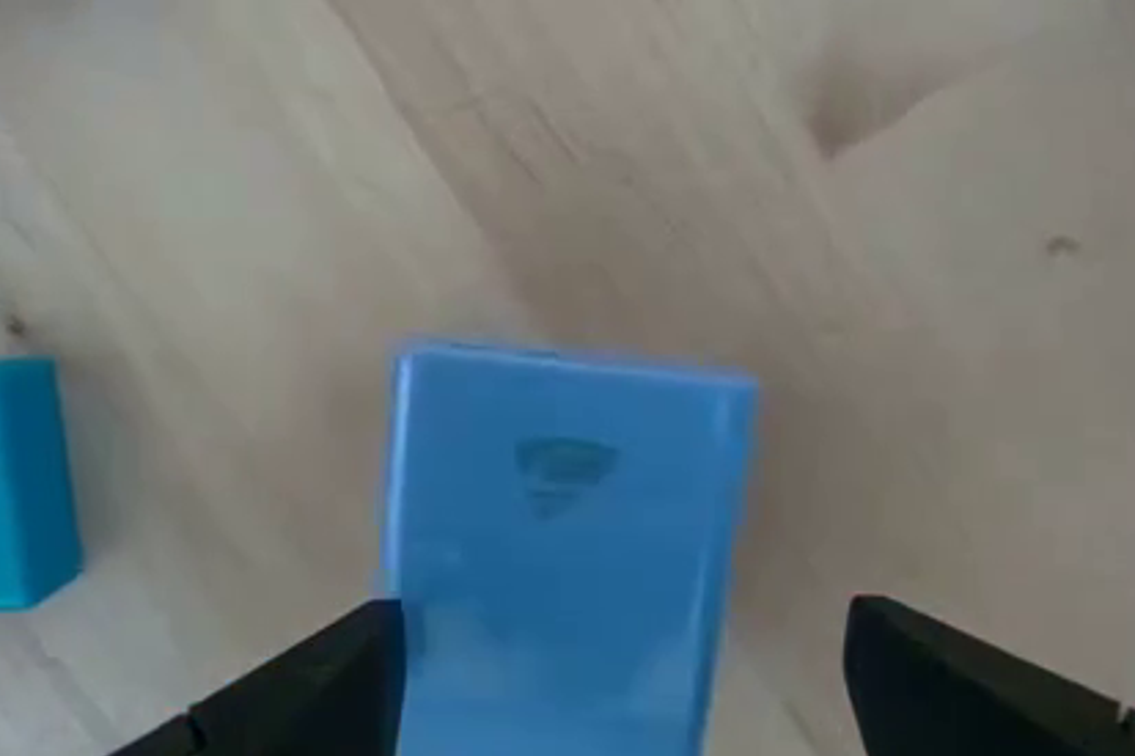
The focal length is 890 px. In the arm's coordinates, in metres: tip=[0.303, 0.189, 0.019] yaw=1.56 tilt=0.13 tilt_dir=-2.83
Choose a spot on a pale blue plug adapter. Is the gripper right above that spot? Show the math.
Pale blue plug adapter: at (564, 556)
Spot straight below the gripper: (638, 638)
Gap right in the image ≈ -0.009 m
Gap up in the image ≈ 0.011 m
Image right, in the arm's axes = (cos(yaw), sin(yaw)) = (cos(1.56), sin(1.56)) = (0.011, 1.000)
Image up, in the arm's axes = (-sin(yaw), cos(yaw)) = (-1.000, 0.011)
Move = gap right * image right + gap up * image up = -0.009 * (0.011, 1.000) + 0.011 * (-1.000, 0.011) = (-0.011, -0.009) m
New position = tip + move = (0.303, 0.189) + (-0.011, -0.009) = (0.292, 0.180) m
Distance to move = sqrt((-0.011)^2 + (-0.009)^2) = 0.014 m
Lined up (within 0.02 m)? 0.014 < 0.02, so yes
